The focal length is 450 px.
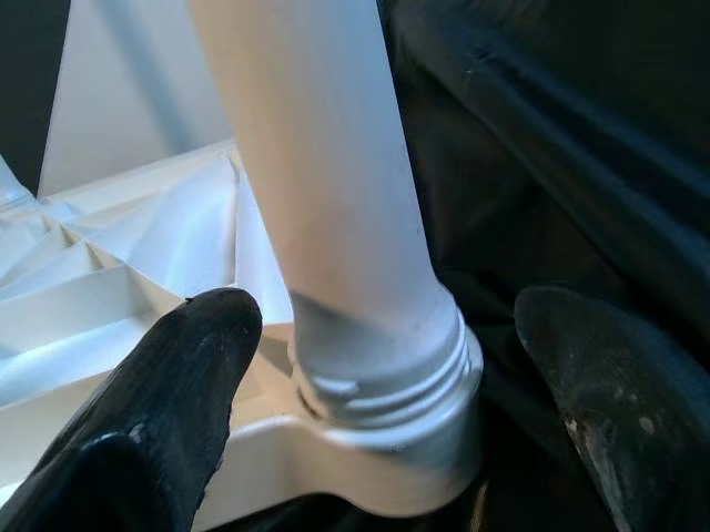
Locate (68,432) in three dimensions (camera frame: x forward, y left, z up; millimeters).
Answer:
(60, 39, -23)

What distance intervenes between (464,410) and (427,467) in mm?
16

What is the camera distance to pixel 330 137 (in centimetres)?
8.1

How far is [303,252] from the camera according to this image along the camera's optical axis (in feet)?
0.30

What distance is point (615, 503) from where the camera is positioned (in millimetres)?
68

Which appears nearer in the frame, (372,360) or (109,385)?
(109,385)

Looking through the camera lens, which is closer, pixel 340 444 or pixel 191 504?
pixel 191 504

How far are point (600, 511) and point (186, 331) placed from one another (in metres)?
0.09

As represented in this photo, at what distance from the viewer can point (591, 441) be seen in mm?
72

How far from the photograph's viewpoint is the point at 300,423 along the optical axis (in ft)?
0.36

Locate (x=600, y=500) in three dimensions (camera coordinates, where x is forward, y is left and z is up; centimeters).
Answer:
(8.5, -4.7, -4.6)

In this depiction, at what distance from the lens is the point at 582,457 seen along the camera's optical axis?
0.252 ft

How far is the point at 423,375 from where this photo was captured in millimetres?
97

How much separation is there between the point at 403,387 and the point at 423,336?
0.01 meters

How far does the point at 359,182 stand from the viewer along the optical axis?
0.08 m

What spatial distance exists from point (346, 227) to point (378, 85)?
0.089 ft

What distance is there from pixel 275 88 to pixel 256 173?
0.056 ft

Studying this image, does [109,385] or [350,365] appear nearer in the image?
[109,385]

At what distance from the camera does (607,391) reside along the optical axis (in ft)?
0.23

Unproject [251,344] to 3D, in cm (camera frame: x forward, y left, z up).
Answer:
(8.7, 2.0, -1.6)

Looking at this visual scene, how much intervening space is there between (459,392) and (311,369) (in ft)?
0.12
